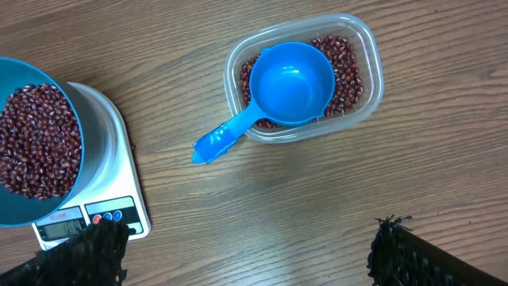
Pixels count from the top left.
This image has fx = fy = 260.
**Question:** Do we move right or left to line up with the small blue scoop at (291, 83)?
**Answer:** Right.

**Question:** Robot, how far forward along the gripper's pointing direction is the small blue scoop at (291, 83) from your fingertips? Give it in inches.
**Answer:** 9 inches.

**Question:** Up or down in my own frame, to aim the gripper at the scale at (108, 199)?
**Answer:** Down.

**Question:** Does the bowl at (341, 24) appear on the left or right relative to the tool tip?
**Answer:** Right.

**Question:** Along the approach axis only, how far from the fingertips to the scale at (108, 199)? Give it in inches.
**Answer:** 8 inches.

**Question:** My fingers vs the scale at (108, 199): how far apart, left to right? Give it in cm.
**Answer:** 19 centimeters left.

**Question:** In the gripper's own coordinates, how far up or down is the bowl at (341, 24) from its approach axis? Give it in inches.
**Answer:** 3 inches up.

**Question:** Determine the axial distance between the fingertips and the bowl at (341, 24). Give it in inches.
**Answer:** 9 inches.

